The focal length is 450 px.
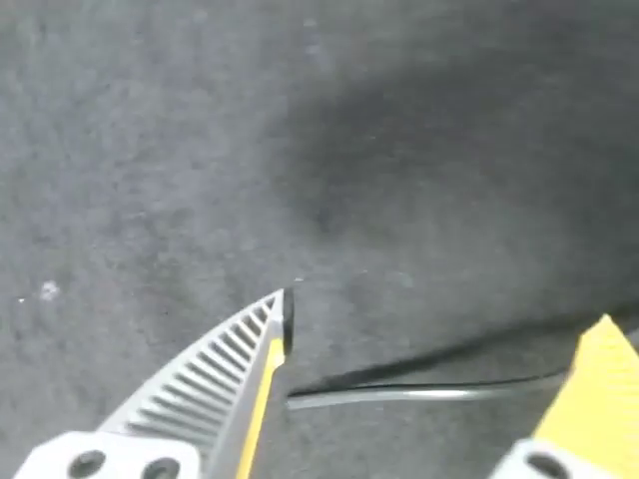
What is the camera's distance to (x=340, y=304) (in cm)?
14.8

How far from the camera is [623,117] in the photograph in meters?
0.124

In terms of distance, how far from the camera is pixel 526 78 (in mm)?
121

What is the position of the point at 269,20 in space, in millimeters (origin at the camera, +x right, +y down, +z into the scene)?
(-10, -55, 119)

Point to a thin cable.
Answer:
(429, 392)

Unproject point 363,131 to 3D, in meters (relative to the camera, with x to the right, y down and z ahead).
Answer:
(0.016, -0.029, 0.128)

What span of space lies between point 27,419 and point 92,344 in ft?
0.151

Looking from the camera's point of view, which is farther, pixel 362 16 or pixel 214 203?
pixel 214 203

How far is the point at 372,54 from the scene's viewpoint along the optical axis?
0.121m

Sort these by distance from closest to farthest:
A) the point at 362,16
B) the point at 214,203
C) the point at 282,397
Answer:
1. the point at 362,16
2. the point at 214,203
3. the point at 282,397

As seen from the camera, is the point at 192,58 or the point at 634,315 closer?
the point at 192,58

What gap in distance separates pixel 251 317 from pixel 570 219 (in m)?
0.098

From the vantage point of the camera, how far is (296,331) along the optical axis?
15.2cm

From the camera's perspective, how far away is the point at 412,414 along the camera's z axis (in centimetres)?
16.1

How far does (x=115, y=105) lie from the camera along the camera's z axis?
0.128 m

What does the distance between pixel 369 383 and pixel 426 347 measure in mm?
24

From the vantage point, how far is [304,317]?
15.0 cm

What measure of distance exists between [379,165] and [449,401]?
0.088 m
